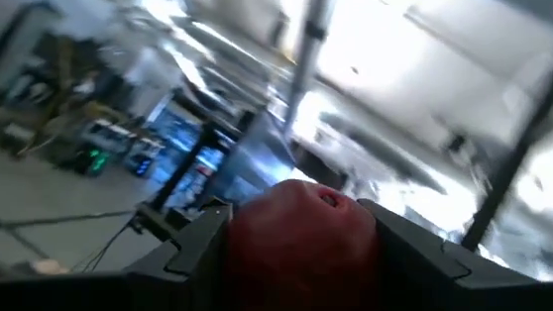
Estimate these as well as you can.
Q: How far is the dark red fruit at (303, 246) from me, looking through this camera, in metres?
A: Close to 0.08m.
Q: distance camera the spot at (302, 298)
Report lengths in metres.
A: Roughly 0.07m from the viewpoint.
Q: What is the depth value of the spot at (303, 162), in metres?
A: I'd estimate 5.35m.
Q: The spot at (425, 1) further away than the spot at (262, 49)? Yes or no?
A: No
